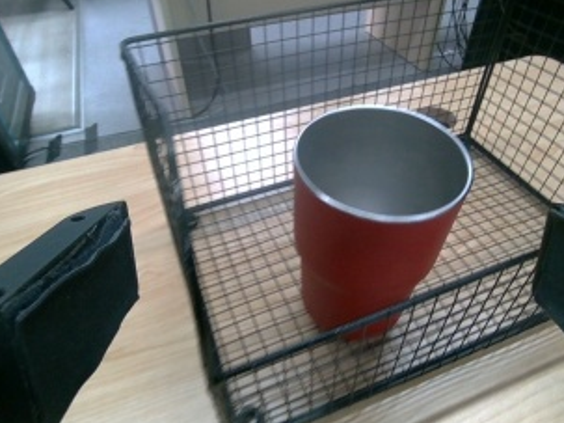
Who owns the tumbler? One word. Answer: Unknown
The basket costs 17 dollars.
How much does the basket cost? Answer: 17 dollars
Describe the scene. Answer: A red tumbler with a bare metal rim and interior stands inside a black wire mesh basket on a light wooden surface. Dark gripper fingers show at the left and right edges. A grey floor and some furniture are visible in the background.
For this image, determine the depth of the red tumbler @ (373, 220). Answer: approx. 17.1 centimeters
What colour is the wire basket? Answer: The wire basket is black.
